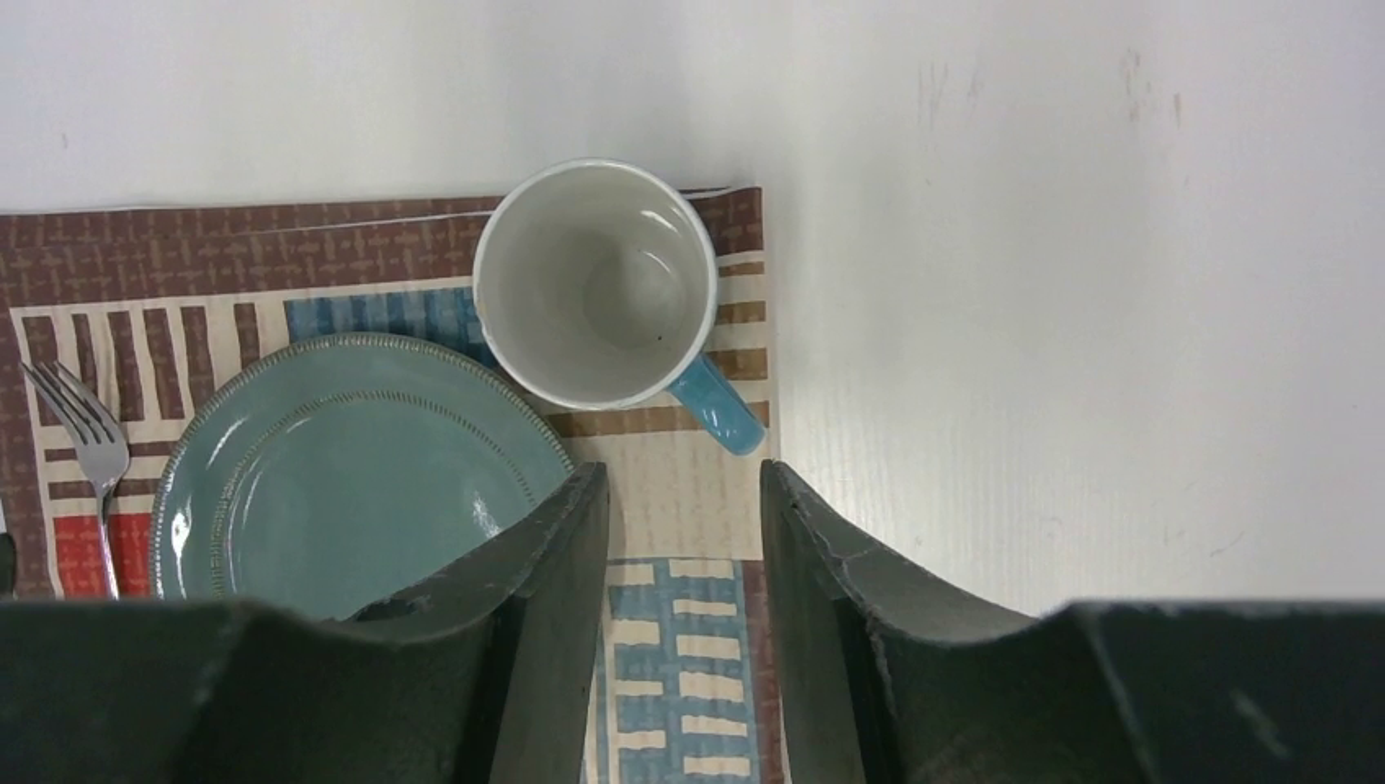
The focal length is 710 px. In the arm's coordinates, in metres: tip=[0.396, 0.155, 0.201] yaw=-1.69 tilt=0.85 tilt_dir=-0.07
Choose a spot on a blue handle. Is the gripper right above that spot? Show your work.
Blue handle: pixel (704, 391)
Going straight down, the gripper lands at: (701, 431)
Offset right in the image ≈ 0.001 m
Offset up in the image ≈ 0.014 m
Image right, in the arm's axes = (cos(yaw), sin(yaw)) = (cos(-1.69), sin(-1.69)) = (-0.119, -0.993)
Image up, in the arm's axes = (-sin(yaw), cos(yaw)) = (0.993, -0.119)
Move = offset right * image right + offset up * image up = 0.001 * (-0.119, -0.993) + 0.014 * (0.993, -0.119) = (0.014, -0.003) m
Target = tip + move = (0.396, 0.155) + (0.014, -0.003) = (0.410, 0.152) m
Length of the move = sqrt(0.014^2 + (-0.003)^2) = 0.014 m
Lined up (within 0.02 m)? 0.014 < 0.02, so yes
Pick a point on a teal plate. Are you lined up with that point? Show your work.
Teal plate: pixel (368, 456)
Going straight down, the gripper lands at: (701, 431)
Offset right in the image ≈ -0.164 m
Offset up in the image ≈ -0.021 m
Image right, in the arm's axes = (cos(yaw), sin(yaw)) = (cos(-1.69), sin(-1.69)) = (-0.119, -0.993)
Image up, in the arm's axes = (-sin(yaw), cos(yaw)) = (0.993, -0.119)
Move = offset right * image right + offset up * image up = -0.164 * (-0.119, -0.993) + (-0.021) * (0.993, -0.119) = (-0.001, 0.165) m
Target = tip + move = (0.396, 0.155) + (-0.001, 0.165) = (0.395, 0.320) m
Length of the move = sqrt((-0.001)^2 + 0.165^2) = 0.165 m
Lined up (within 0.02 m)? 0.165 >= 0.02, so no
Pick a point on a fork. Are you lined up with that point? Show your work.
Fork: pixel (74, 404)
Going straight down, the gripper lands at: (701, 431)
Offset right in the image ≈ -0.317 m
Offset up in the image ≈ 0.003 m
Image right, in the arm's axes = (cos(yaw), sin(yaw)) = (cos(-1.69), sin(-1.69)) = (-0.119, -0.993)
Image up, in the arm's axes = (-sin(yaw), cos(yaw)) = (0.993, -0.119)
Move = offset right * image right + offset up * image up = -0.317 * (-0.119, -0.993) + 0.003 * (0.993, -0.119) = (0.041, 0.314) m
Target = tip + move = (0.396, 0.155) + (0.041, 0.314) = (0.437, 0.469) m
Length of the move = sqrt(0.041^2 + 0.314^2) = 0.317 m
Lined up (within 0.02 m)? 0.317 >= 0.02, so no
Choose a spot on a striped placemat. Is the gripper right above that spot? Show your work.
Striped placemat: pixel (151, 294)
Going straight down, the gripper lands at: (701, 431)
Offset right in the image ≈ -0.275 m
Offset up in the image ≈ 0.058 m
Image right, in the arm's axes = (cos(yaw), sin(yaw)) = (cos(-1.69), sin(-1.69)) = (-0.119, -0.993)
Image up, in the arm's axes = (-sin(yaw), cos(yaw)) = (0.993, -0.119)
Move = offset right * image right + offset up * image up = -0.275 * (-0.119, -0.993) + 0.058 * (0.993, -0.119) = (0.090, 0.266) m
Target = tip + move = (0.396, 0.155) + (0.090, 0.266) = (0.486, 0.421) m
Length of the move = sqrt(0.090^2 + 0.266^2) = 0.281 m
Lined up (within 0.02 m)? 0.281 >= 0.02, so no
